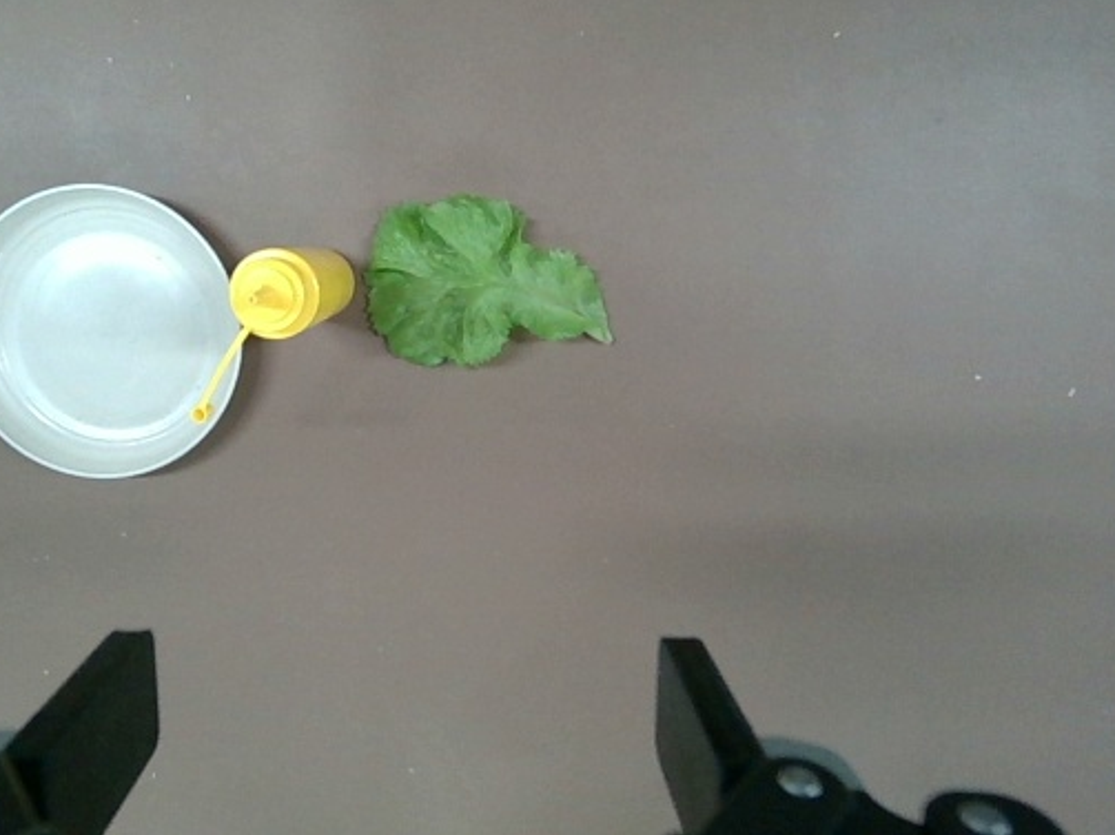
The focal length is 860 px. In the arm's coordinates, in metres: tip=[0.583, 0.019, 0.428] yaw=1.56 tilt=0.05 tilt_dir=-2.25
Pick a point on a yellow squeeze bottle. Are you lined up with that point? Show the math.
Yellow squeeze bottle: at (284, 291)
Spot straight below the gripper: (474, 379)
Error right in the image ≈ -0.091 m
Error up in the image ≈ 0.065 m
Image right, in the arm's axes = (cos(yaw), sin(yaw)) = (cos(1.56), sin(1.56)) = (0.011, 1.000)
Image up, in the arm's axes = (-sin(yaw), cos(yaw)) = (-1.000, 0.011)
Move = error right × image right + error up × image up = -0.091 × (0.011, 1.000) + 0.065 × (-1.000, 0.011) = (-0.066, -0.090) m
New position = tip + move = (0.583, 0.019) + (-0.066, -0.090) = (0.517, -0.071) m
Distance to move = √((-0.066)² + (-0.090)²) = 0.112 m
Lined up (within 0.02 m)? 0.112 ≥ 0.02, so no
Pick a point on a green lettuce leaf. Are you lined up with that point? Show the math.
Green lettuce leaf: at (457, 275)
Spot straight below the gripper: (474, 379)
Error right in the image ≈ -0.009 m
Error up in the image ≈ 0.071 m
Image right, in the arm's axes = (cos(yaw), sin(yaw)) = (cos(1.56), sin(1.56)) = (0.011, 1.000)
Image up, in the arm's axes = (-sin(yaw), cos(yaw)) = (-1.000, 0.011)
Move = error right × image right + error up × image up = -0.009 × (0.011, 1.000) + 0.071 × (-1.000, 0.011) = (-0.071, -0.008) m
New position = tip + move = (0.583, 0.019) + (-0.071, -0.008) = (0.512, 0.011) m
Distance to move = √((-0.071)² + (-0.008)²) = 0.071 m
Lined up (within 0.02 m)? 0.071 ≥ 0.02, so no
